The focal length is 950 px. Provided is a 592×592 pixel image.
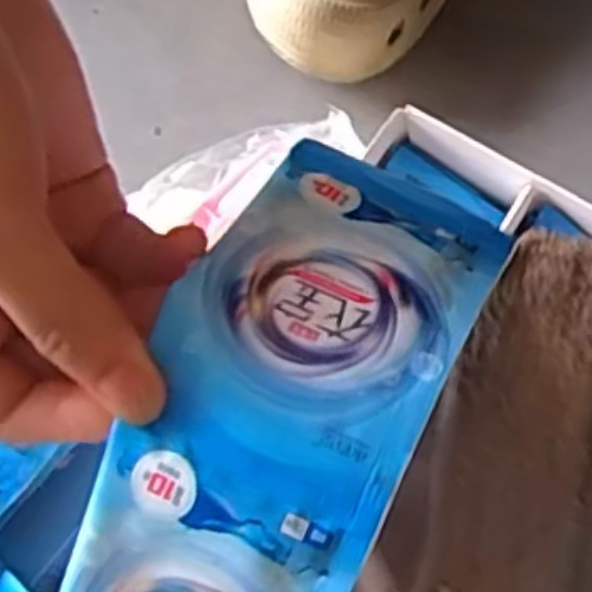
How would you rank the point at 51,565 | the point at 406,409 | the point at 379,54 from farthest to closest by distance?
the point at 379,54 → the point at 51,565 → the point at 406,409

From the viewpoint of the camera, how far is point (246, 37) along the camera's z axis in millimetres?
509

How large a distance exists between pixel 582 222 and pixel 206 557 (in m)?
0.24

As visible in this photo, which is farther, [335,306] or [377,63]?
[377,63]

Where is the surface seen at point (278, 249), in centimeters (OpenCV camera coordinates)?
(-0.3, -1.1, 23.1)

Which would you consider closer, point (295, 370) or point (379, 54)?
point (295, 370)

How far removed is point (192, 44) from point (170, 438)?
327mm

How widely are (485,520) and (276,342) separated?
71mm

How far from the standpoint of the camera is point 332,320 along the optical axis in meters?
0.22

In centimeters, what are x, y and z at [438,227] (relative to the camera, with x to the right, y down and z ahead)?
(3.7, -1.8, 24.7)

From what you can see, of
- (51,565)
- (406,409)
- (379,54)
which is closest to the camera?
(406,409)

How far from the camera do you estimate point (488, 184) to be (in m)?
0.43

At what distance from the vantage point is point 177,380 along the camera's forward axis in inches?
8.83

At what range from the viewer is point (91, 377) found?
22.2 centimetres

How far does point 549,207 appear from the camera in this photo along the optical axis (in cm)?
40.3

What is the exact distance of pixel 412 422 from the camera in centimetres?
20.7

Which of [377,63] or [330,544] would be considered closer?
[330,544]

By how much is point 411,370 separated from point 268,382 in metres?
0.03

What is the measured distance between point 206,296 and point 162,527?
0.178 feet

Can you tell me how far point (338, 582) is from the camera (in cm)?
21.5

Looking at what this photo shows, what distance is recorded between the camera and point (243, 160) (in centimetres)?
46.3

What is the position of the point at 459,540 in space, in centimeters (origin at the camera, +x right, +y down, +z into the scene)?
(4.1, 6.1, 23.2)

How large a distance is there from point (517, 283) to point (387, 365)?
0.166ft
